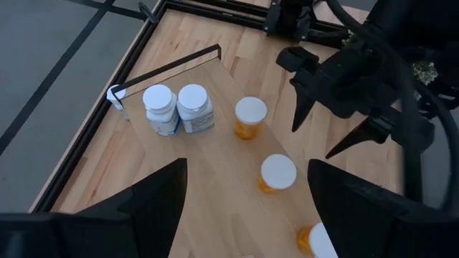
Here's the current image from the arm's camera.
Grasp planning: width of the white cap at column 277, row 165? (Unit: m) Answer: 0.05 m
How far is it from the white cap at column 277, row 165 over to the white bottle at column 160, row 97? (Unit: m) Answer: 0.18 m
Ignore everything else; how wide is the white bottle at column 160, row 97? (Unit: m) Answer: 0.04 m
